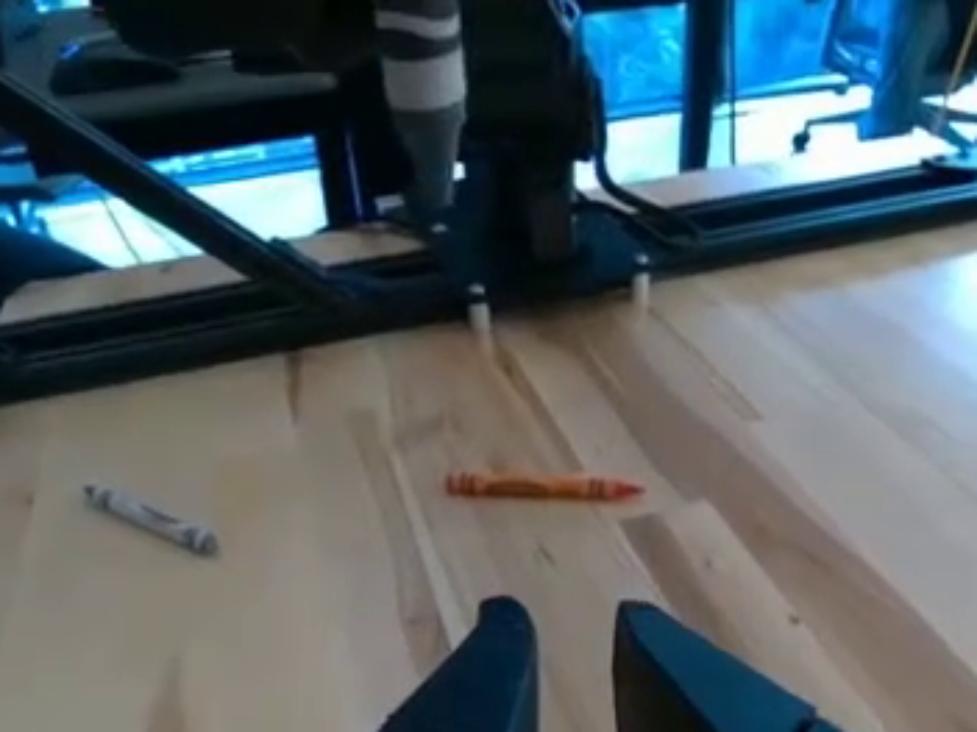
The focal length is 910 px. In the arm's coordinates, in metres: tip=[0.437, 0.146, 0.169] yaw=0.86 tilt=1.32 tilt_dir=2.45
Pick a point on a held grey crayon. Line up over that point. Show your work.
Held grey crayon: at (421, 51)
Going straight down, the gripper lands: below the picture
Gap right in the picture ≈ -0.013 m
Gap up in the picture ≈ 0.022 m
Picture right, in the arm's axes = (cos(yaw), sin(yaw)) = (cos(0.86), sin(0.86)) = (0.652, 0.758)
Picture up, in the arm's axes = (-sin(yaw), cos(yaw)) = (-0.758, 0.652)
Move = gap right × picture right + gap up × picture up = -0.013 × (0.652, 0.758) + 0.022 × (-0.758, 0.652) = (-0.025, 0.004) m
New position = tip + move = (0.437, 0.146) + (-0.025, 0.004) = (0.412, 0.150) m
Distance to move = √((-0.025)² + 0.004²) = 0.025 m
Lined up before moving (within 0.02 m)? 0.025 ≥ 0.02, so no
